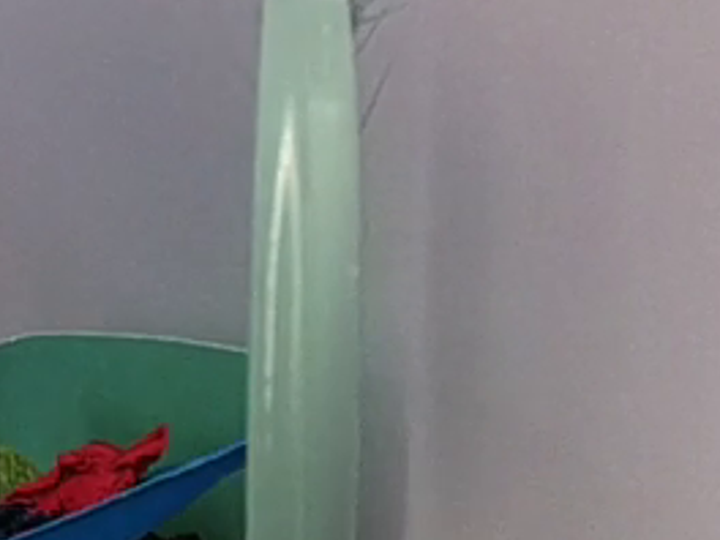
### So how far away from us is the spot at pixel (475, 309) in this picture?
48.5 centimetres.

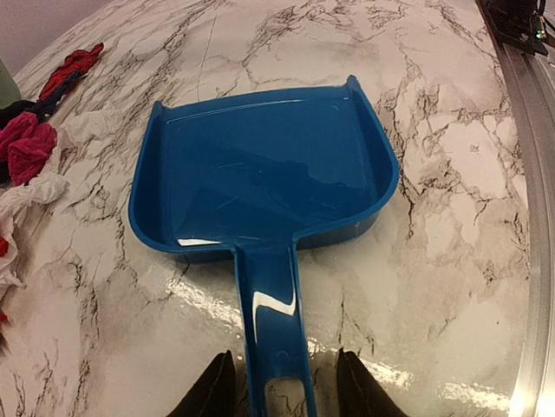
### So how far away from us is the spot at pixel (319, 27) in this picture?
22.6 centimetres.

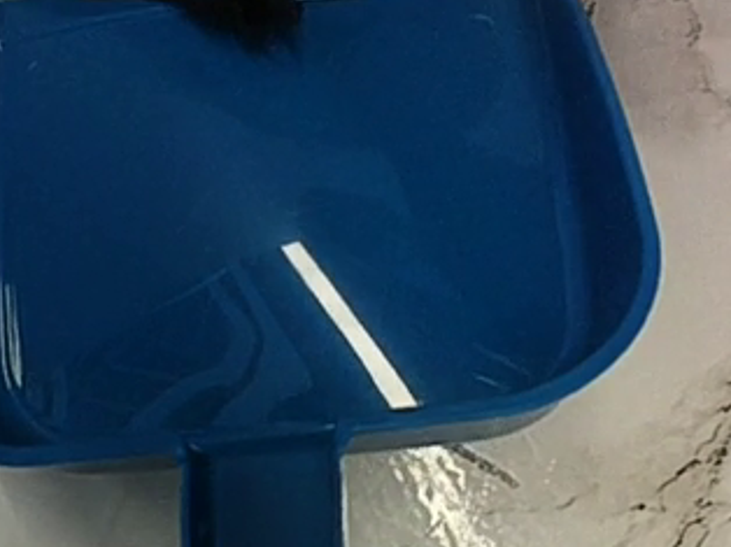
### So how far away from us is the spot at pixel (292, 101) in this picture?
15.1 centimetres.

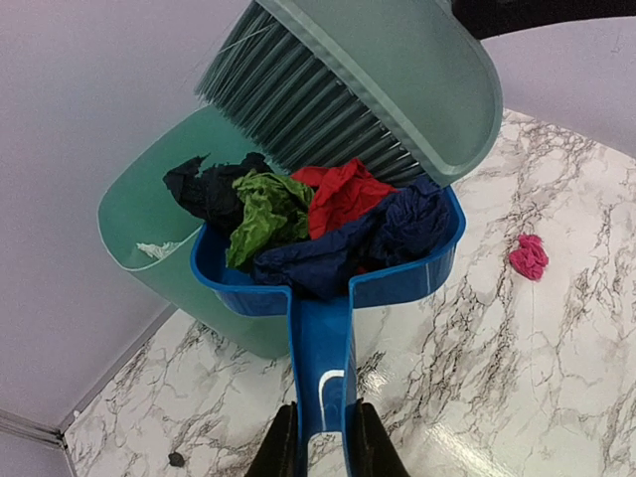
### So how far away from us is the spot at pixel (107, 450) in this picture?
41.2 centimetres.

